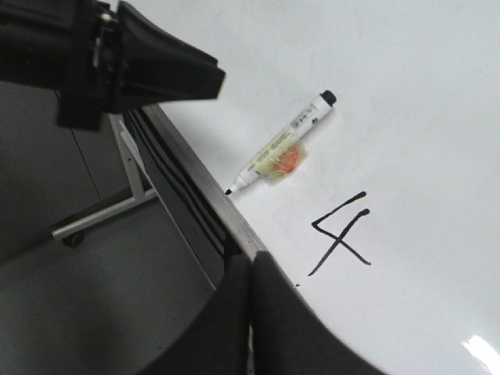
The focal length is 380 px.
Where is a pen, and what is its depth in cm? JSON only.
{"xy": [322, 105], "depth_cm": 31.3}
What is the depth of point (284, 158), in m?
0.332
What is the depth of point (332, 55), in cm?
34.2
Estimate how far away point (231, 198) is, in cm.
37.7
